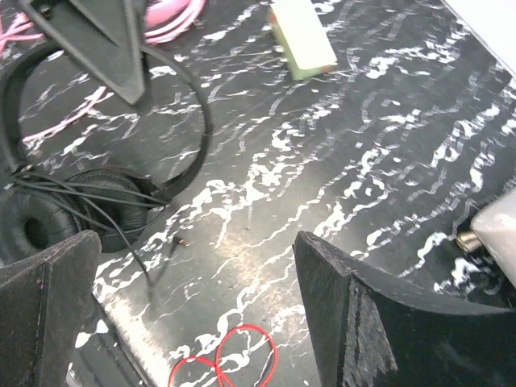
need to line the fingers up with the black headphones, which way, left or right?
left

After going 3.1 cm forward, am I still short of the black headphones?
Yep

